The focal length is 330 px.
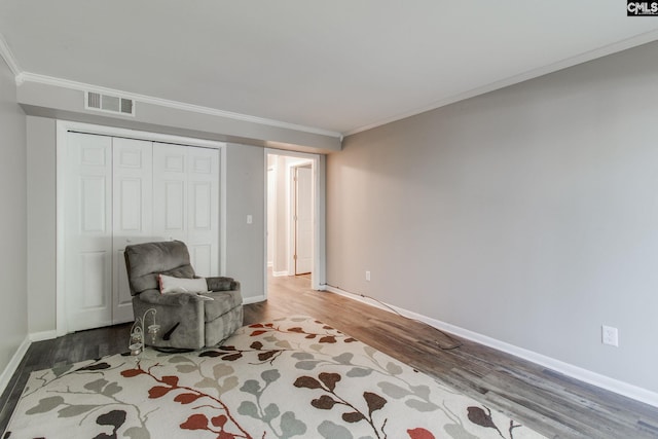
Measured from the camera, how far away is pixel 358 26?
2.05 m

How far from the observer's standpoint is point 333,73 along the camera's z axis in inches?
108

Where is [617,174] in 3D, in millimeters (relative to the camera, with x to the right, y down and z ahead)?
(2052, -322, 2322)

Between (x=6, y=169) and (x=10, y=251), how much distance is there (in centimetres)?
63

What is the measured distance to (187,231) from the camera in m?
4.00

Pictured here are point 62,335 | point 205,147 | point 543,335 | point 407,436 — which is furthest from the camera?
point 205,147

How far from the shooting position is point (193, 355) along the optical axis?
9.00 ft

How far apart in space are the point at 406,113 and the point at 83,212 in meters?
3.65

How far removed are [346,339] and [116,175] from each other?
299 centimetres

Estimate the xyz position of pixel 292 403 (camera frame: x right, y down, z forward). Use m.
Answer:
(-0.23, 1.17, 2.07)

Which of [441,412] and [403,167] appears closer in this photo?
[441,412]

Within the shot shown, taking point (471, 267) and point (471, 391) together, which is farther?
point (471, 267)

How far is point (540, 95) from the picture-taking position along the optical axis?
2.71 meters

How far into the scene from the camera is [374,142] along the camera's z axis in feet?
14.2

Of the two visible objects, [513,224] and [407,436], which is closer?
[407,436]

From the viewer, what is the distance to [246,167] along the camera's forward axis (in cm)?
436

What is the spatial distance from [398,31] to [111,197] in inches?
128

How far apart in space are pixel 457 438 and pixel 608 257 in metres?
1.71

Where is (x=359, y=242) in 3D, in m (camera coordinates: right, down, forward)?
(0.43, 0.32, 4.60)

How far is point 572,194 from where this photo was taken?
2541 mm

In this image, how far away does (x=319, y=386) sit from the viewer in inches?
89.9

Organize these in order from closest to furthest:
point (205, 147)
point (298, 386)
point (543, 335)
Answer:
point (298, 386)
point (543, 335)
point (205, 147)

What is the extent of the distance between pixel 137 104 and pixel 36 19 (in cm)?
125
